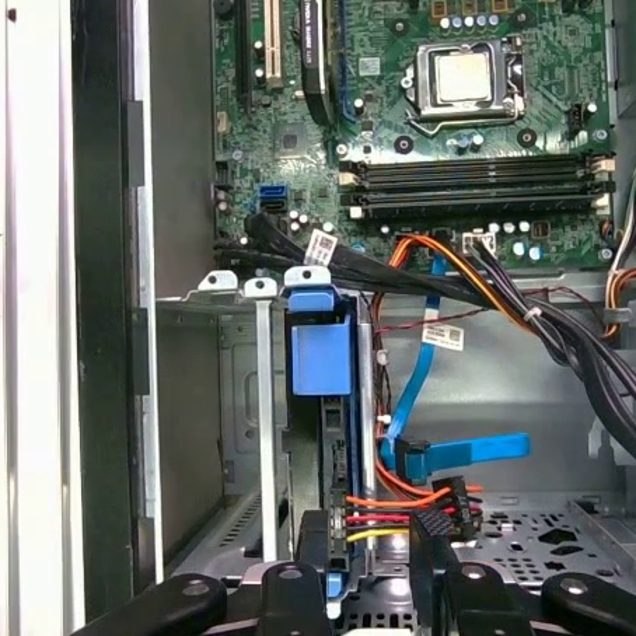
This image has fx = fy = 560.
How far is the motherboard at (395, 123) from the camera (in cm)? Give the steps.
Actual size ~ 24.7 cm
Endpoints: (216, 123), (610, 123)
Size in the image = 610 - 216 = 394 px
Depth = focal length * actual size / size in the image = 560 * 24.7 / 394 = 35.1 cm
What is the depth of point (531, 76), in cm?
34.3
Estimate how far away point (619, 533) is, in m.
0.31
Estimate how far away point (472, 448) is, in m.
0.19
